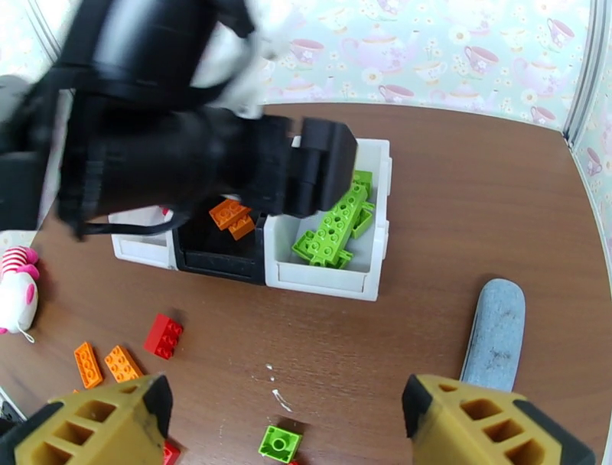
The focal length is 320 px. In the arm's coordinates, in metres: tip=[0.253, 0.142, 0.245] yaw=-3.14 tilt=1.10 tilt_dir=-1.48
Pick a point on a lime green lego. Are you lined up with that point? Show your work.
Lime green lego: pixel (279, 444)
Going straight down, the gripper lands at: (338, 420)
Error right in the image ≈ -0.057 m
Error up in the image ≈ -0.026 m
Image right, in the arm's axes = (cos(yaw), sin(yaw)) = (cos(-3.14), sin(-3.14)) = (-1.000, -0.002)
Image up, in the arm's axes = (-sin(yaw), cos(yaw)) = (0.002, -1.000)
Move = error right * image right + error up * image up = -0.057 * (-1.000, -0.002) + (-0.026) * (0.002, -1.000) = (0.057, 0.026) m
New position = tip + move = (0.253, 0.142) + (0.057, 0.026) = (0.310, 0.168) m
Length of the move = sqrt(0.057^2 + 0.026^2) = 0.063 m
Lined up (within 0.02 m)? 0.063 >= 0.02, so no
